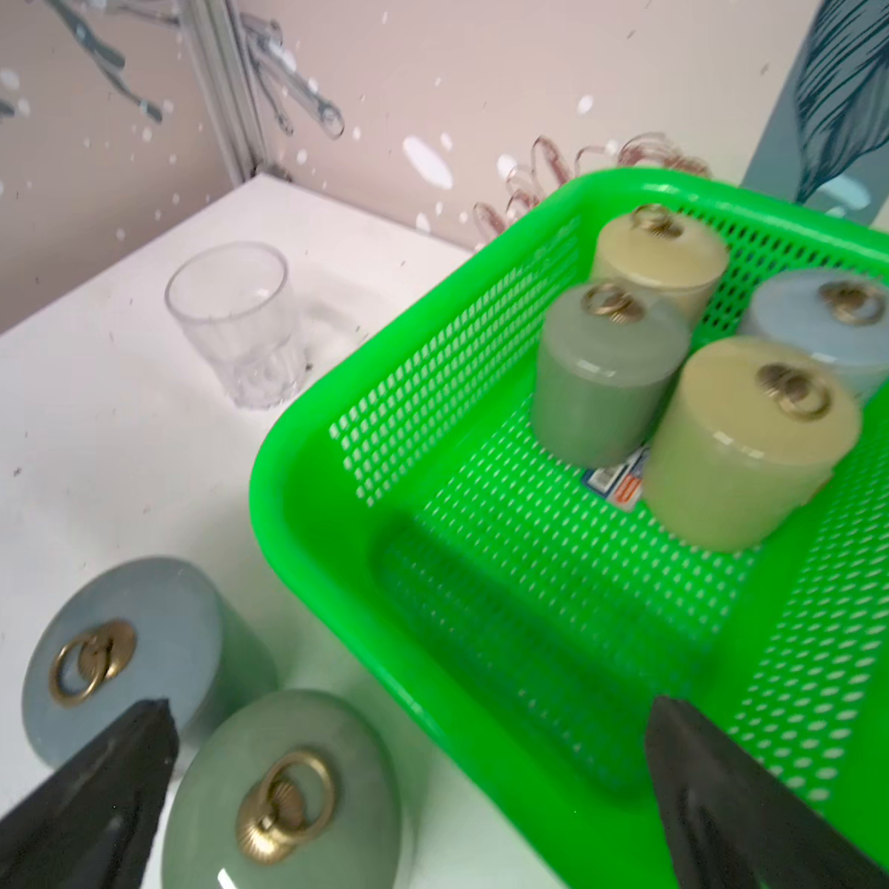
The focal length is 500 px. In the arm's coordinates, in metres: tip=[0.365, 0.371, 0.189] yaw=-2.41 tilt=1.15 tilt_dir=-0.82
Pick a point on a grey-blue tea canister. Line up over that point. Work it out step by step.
Grey-blue tea canister: pixel (830, 313)
Where the gripper would land: (423, 817)
Gap right in the picture ≈ 0.224 m
Gap up in the picture ≈ 0.200 m
Picture right, in the arm's axes = (cos(yaw), sin(yaw)) = (cos(-2.41), sin(-2.41)) = (-0.744, -0.668)
Picture up, in the arm's axes = (-sin(yaw), cos(yaw)) = (0.668, -0.744)
Move = gap right × picture right + gap up × picture up = 0.224 × (-0.744, -0.668) + 0.200 × (0.668, -0.744) = (-0.033, -0.298) m
New position = tip + move = (0.365, 0.371) + (-0.033, -0.298) = (0.332, 0.073) m
Length of the move = √((-0.033)² + (-0.298)²) = 0.300 m
Lined up already (within 0.02 m)? 0.300 ≥ 0.02, so no
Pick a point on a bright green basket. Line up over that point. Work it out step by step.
Bright green basket: pixel (519, 603)
Where the gripper would land: (423, 817)
Gap right in the picture ≈ 0.057 m
Gap up in the picture ≈ 0.093 m
Picture right, in the arm's axes = (cos(yaw), sin(yaw)) = (cos(-2.41), sin(-2.41)) = (-0.744, -0.668)
Picture up, in the arm's axes = (-sin(yaw), cos(yaw)) = (0.668, -0.744)
Move = gap right × picture right + gap up × picture up = 0.057 × (-0.744, -0.668) + 0.093 × (0.668, -0.744) = (0.020, -0.107) m
New position = tip + move = (0.365, 0.371) + (0.020, -0.107) = (0.385, 0.264) m
Length of the move = √(0.020² + (-0.107)²) = 0.109 m
Lined up already (within 0.02 m)? 0.109 ≥ 0.02, so no
